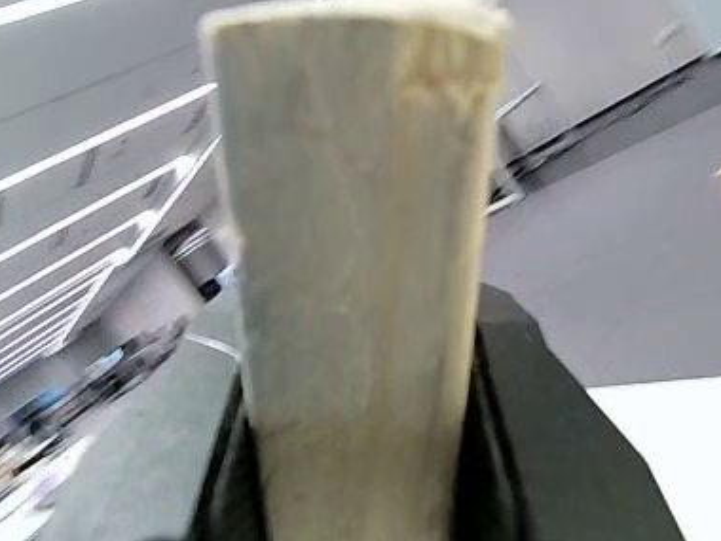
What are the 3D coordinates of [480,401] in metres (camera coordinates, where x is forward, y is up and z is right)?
(0.066, -0.015, 0.014)

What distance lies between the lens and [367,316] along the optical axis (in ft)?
0.197

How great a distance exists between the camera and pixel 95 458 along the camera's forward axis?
0.062 metres

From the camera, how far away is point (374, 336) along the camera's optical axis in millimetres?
61

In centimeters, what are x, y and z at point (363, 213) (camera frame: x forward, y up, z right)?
(5.6, 0.6, 0.0)

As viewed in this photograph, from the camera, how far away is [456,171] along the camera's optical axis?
0.054 m

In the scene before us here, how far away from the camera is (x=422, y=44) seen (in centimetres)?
4.9

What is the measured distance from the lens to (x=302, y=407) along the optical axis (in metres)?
0.065

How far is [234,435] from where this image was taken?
6.4 cm

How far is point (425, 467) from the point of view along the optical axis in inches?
2.67

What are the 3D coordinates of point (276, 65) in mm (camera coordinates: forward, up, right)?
(50, 18, -7)

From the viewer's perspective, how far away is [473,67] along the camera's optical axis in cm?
5.0
